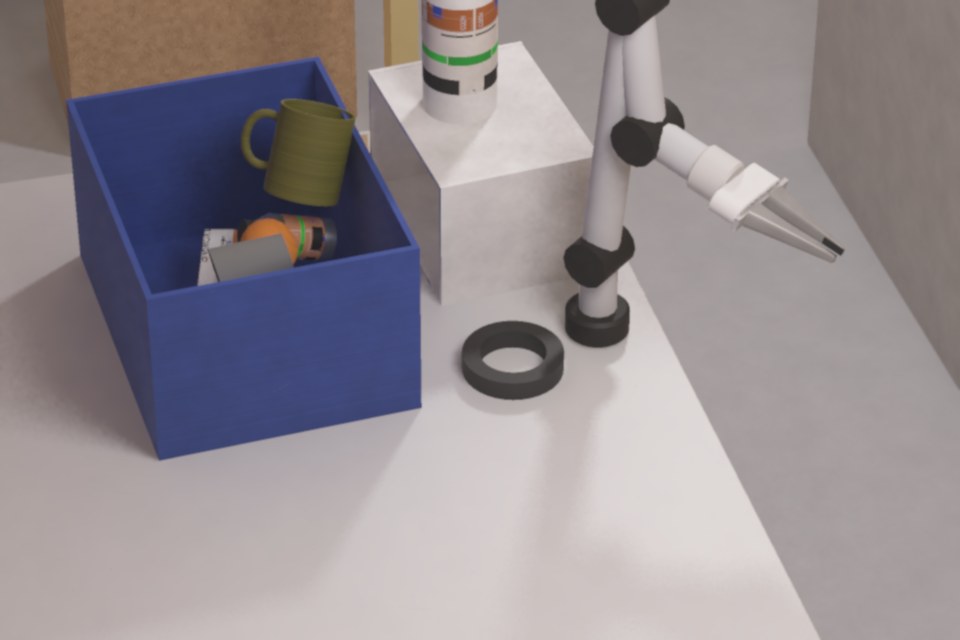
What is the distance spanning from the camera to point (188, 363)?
3.41 metres

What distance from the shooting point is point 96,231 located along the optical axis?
360.5 centimetres

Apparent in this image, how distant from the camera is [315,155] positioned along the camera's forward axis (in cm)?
356.3

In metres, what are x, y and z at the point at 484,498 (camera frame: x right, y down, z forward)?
(0.005, 0.192, 3.424)

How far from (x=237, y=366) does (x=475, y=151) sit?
41.9cm

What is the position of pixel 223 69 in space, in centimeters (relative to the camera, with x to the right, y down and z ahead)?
(-42.1, -41.1, 523.2)

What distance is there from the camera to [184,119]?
3.70m

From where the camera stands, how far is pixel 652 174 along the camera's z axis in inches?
205.87

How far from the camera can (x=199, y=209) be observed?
3.78m

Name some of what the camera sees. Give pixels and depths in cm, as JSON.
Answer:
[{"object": "cup", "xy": [250, 257], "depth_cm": 347.3}, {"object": "mug", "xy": [304, 151], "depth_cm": 356.1}]

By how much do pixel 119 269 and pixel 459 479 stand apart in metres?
0.44

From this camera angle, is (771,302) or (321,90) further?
(771,302)

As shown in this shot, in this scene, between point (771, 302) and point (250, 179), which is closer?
point (250, 179)

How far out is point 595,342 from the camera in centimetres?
362.5

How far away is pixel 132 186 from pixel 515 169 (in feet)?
1.51

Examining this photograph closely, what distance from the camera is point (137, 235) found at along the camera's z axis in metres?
3.78

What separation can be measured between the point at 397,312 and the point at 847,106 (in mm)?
1783

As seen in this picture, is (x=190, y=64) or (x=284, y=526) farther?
(x=190, y=64)
